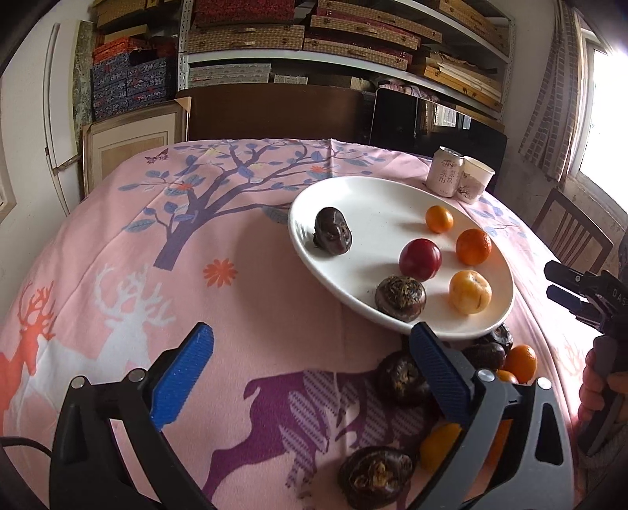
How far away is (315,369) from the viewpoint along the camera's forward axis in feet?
0.500

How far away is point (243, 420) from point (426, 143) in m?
1.316

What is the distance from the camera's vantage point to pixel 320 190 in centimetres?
27.8

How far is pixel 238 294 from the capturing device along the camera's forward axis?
192 mm

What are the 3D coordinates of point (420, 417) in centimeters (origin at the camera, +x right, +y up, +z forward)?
(7.5, -10.9, 12.7)

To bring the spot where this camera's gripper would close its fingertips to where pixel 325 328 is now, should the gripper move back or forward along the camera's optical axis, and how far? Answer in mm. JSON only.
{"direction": "forward", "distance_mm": 47}

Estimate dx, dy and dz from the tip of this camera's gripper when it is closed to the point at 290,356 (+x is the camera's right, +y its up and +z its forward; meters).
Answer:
(-0.014, -0.033, 0.027)

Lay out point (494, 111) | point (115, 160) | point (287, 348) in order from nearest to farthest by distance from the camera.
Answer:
point (287, 348) → point (115, 160) → point (494, 111)

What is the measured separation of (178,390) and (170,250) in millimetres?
185

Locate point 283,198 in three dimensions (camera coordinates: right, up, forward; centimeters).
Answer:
(-3.7, 8.2, 32.2)

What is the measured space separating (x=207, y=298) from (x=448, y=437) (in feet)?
0.655

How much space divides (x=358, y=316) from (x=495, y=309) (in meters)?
0.136

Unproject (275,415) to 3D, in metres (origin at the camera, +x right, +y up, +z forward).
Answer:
(-0.022, -0.097, 0.124)

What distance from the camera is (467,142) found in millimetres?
1047

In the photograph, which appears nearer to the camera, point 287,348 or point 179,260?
point 287,348

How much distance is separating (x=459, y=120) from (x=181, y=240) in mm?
1399

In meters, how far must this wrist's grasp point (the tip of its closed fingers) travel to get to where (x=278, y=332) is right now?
0.051

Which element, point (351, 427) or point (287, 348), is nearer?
point (351, 427)

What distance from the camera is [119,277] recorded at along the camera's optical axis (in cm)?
17.8

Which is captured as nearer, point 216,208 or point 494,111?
point 216,208

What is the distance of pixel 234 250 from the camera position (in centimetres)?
22.9

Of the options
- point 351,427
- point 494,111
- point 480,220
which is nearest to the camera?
point 351,427

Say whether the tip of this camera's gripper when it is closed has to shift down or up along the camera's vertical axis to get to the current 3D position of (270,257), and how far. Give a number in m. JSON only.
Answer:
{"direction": "up", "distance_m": 0.036}

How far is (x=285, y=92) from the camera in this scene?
0.910 metres

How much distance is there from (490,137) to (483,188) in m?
1.135

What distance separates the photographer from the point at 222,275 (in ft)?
0.670

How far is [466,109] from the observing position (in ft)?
3.186
